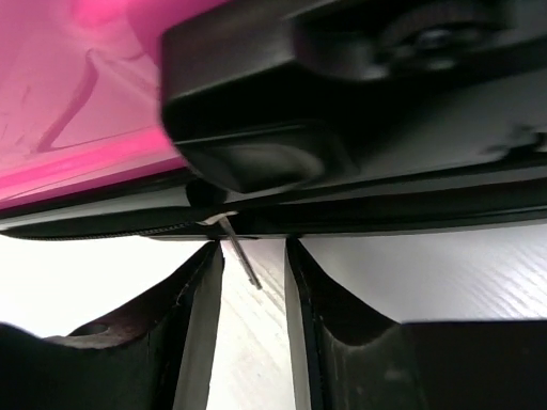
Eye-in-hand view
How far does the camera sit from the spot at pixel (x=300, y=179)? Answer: Around 72 millimeters.
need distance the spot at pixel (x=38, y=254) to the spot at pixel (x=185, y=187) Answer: Looks like 226 millimeters.
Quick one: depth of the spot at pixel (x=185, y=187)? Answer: That's 105 millimeters.
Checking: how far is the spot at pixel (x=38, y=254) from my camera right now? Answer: It's 280 millimeters away.
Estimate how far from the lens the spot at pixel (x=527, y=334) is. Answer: Roughly 33 millimeters.
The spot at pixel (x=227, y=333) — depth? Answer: 215 millimeters, roughly.
